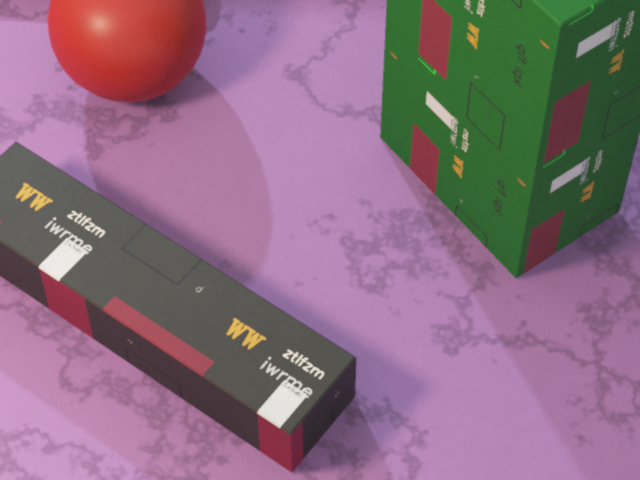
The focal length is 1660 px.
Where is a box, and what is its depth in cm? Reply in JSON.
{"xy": [169, 311], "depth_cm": 70.5}
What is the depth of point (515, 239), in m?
0.735
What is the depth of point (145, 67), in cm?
77.1
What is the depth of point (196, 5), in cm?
78.4
